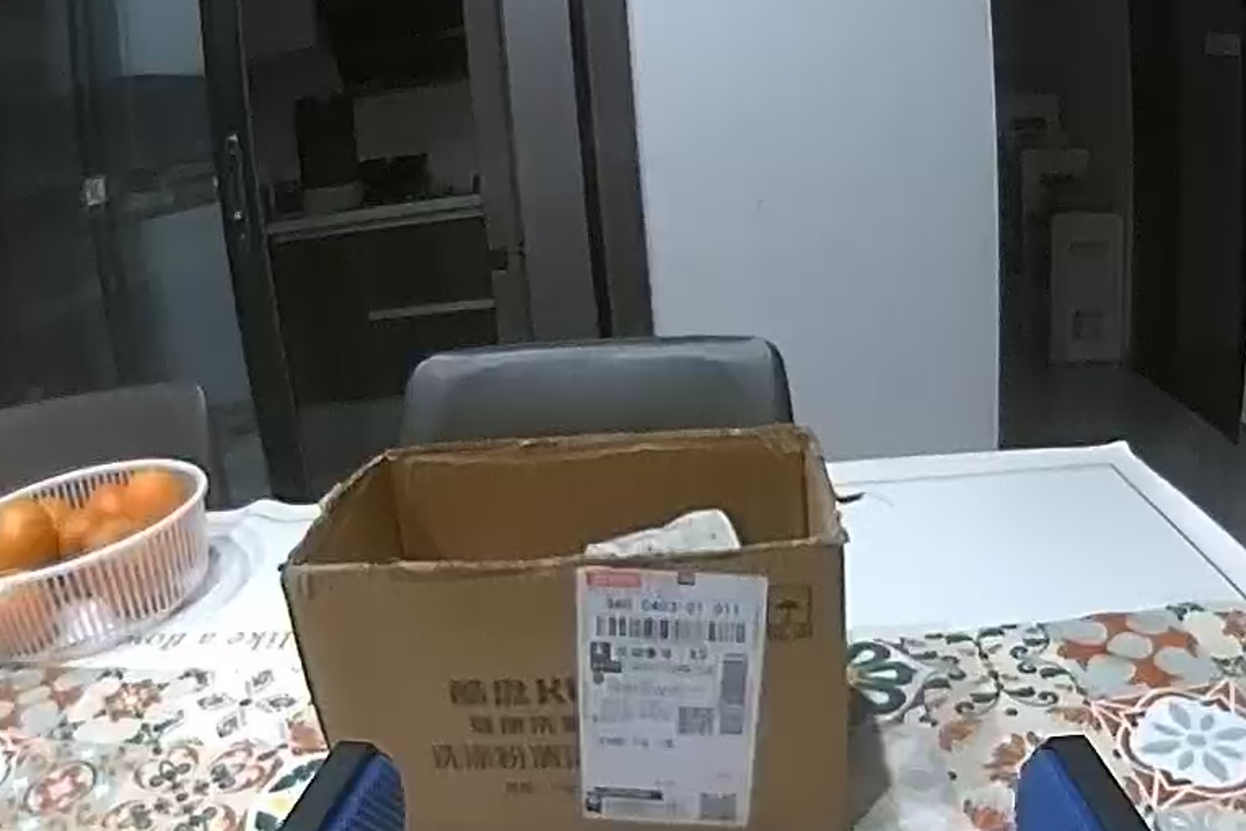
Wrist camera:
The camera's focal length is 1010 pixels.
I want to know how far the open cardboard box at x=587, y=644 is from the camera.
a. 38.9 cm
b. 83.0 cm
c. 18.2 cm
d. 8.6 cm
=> a. 38.9 cm
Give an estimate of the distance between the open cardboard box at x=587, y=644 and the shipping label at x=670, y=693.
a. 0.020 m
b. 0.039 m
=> b. 0.039 m
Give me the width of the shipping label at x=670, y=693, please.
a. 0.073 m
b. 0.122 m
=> a. 0.073 m
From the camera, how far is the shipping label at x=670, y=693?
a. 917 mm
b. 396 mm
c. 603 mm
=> b. 396 mm
